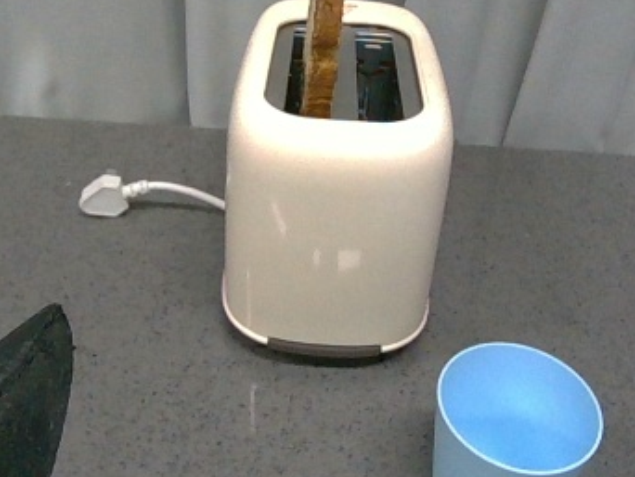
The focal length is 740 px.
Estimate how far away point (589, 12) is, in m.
0.635
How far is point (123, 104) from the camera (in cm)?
73.3
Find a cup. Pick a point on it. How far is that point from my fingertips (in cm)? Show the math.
Where the fingertips would meet: pixel (382, 333), depth ≈ 10.2 cm
Cup: pixel (520, 424), depth ≈ 39.7 cm
Forward = object depth - fingertip depth = 39.7 - 10.2 = 29.5 cm
Right of the fingertips ≈ 10.4 cm
Down from the fingertips ≈ 10.3 cm
Total distance = sqrt(forward^2 + right^2 + down^2) = sqrt(29.5^2 + 10.4^2 + 10.3^2) = 32.9 cm
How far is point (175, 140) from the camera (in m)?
0.702
